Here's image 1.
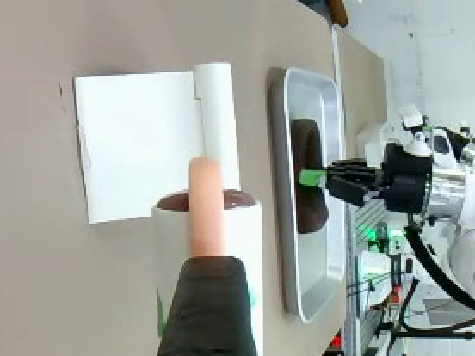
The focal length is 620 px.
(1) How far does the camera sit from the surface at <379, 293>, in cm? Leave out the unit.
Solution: 221.9
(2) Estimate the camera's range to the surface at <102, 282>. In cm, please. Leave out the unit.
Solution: 43.4
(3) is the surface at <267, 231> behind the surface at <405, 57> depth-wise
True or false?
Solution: False
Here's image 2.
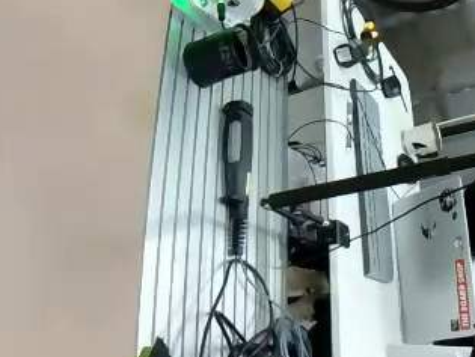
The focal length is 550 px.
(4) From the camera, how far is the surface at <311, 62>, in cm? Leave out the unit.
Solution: 112.4
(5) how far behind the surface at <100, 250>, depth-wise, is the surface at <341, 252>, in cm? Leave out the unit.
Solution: 50.4
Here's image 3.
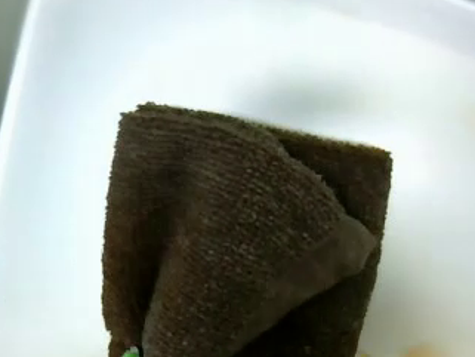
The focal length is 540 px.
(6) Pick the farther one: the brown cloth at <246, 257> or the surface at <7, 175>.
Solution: surface at <7, 175>
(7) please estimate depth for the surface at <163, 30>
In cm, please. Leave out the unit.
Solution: 15.8
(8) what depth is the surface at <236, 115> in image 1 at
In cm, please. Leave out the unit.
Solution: 70.7
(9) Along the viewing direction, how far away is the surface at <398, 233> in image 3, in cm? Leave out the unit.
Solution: 15.9
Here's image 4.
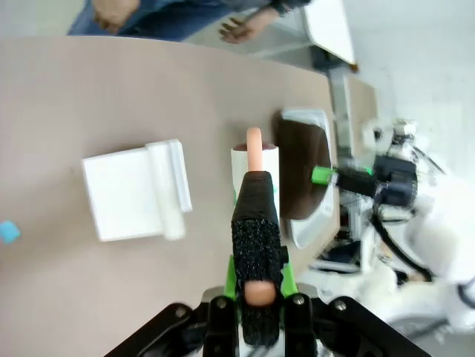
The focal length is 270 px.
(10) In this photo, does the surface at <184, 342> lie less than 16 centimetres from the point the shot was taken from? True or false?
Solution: True
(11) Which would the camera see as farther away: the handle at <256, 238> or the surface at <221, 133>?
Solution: surface at <221, 133>
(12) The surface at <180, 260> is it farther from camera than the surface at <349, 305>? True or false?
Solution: True
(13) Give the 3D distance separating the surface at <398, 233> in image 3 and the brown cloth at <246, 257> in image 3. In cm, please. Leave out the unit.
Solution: 5.9
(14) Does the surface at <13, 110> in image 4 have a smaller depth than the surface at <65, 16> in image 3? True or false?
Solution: False
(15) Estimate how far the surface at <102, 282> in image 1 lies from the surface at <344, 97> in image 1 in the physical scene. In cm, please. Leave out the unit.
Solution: 187.8
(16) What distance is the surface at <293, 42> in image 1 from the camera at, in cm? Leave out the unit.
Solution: 94.5
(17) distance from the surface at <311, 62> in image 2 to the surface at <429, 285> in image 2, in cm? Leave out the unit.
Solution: 54.2
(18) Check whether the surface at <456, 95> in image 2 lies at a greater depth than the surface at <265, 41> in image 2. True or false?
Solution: True
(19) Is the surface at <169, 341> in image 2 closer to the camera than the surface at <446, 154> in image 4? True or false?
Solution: True
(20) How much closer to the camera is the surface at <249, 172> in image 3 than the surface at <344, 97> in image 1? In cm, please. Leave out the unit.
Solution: 208.8
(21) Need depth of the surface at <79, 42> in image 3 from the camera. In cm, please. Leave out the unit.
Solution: 15.8
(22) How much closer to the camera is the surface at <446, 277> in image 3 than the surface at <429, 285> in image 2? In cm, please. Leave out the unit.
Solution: 95.6
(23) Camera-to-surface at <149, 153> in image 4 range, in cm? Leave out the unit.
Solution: 27.3
